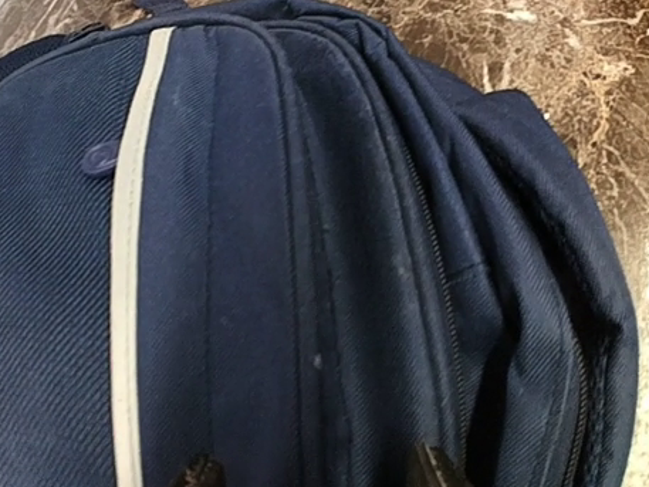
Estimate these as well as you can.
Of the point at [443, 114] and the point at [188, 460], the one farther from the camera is the point at [443, 114].
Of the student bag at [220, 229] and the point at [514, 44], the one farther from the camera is the point at [514, 44].
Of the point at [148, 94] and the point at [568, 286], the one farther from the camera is the point at [148, 94].
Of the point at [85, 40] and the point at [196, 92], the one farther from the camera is the point at [85, 40].
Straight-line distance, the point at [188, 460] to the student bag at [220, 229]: 0.06 m.
